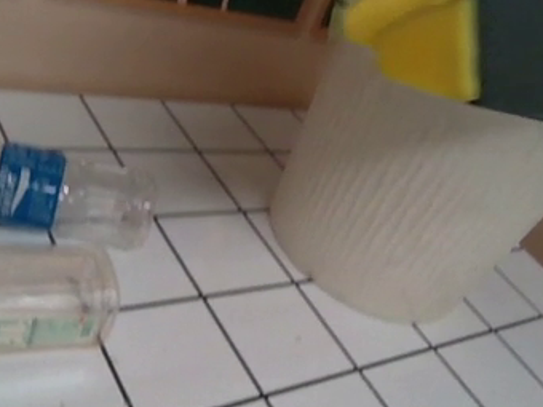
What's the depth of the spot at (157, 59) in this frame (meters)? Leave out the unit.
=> 0.721
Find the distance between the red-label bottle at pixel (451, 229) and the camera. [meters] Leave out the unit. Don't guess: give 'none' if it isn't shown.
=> none
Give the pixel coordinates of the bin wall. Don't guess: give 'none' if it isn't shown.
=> (432, 190)
